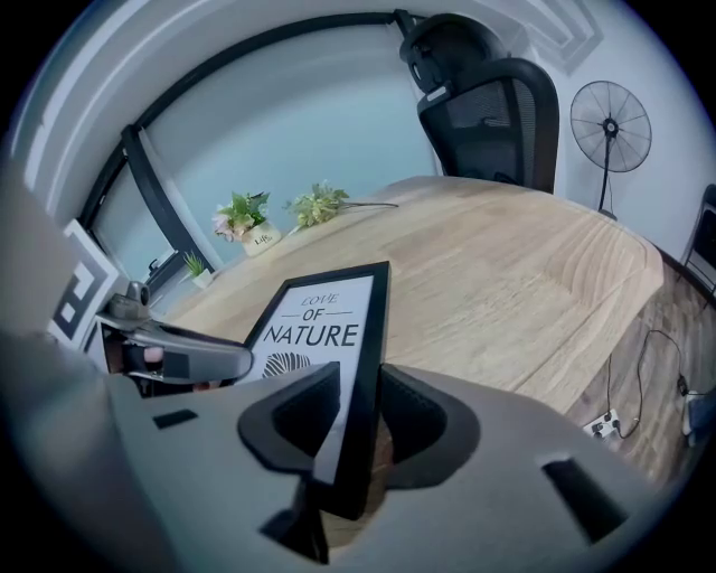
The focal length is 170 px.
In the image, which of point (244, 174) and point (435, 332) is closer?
point (435, 332)

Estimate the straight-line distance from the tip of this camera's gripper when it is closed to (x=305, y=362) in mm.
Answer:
49

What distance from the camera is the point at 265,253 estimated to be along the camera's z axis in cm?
43.5

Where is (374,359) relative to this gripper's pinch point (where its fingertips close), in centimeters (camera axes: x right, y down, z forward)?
(1.7, 0.0, 0.3)

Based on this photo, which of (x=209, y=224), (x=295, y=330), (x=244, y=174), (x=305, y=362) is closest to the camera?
(x=305, y=362)

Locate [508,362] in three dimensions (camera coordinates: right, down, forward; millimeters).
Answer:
(94, 50, 81)

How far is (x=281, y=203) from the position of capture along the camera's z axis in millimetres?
844

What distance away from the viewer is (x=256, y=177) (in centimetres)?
73.2

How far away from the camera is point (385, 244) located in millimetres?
242

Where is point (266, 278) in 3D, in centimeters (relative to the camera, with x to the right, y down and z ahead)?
(-17.9, -0.9, 29.9)

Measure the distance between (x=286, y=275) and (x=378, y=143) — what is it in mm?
959

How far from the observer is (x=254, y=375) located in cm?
12.6

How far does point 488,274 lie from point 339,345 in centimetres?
14.9

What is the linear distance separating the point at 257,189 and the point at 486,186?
1.011 meters

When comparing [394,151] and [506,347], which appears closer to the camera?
[506,347]

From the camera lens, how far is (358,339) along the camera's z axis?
126 millimetres

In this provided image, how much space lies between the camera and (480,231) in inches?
7.56

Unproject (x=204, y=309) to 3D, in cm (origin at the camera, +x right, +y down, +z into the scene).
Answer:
(-36.5, 6.2, 30.9)

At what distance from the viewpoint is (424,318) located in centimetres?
13.0

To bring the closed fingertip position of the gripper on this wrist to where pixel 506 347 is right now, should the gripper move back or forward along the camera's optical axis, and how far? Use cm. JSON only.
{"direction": "back", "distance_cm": 1.9}

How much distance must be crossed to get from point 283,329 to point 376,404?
0.375ft

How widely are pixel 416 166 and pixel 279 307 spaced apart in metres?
1.134

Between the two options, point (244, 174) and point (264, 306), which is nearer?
point (264, 306)

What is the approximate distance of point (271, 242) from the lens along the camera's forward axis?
466mm

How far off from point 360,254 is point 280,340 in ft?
0.513

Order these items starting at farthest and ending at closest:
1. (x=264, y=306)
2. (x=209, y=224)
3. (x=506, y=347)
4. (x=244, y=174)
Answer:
(x=209, y=224) → (x=244, y=174) → (x=264, y=306) → (x=506, y=347)

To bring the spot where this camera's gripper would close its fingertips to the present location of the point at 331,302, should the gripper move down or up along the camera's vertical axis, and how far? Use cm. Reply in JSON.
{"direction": "up", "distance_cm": 3.3}
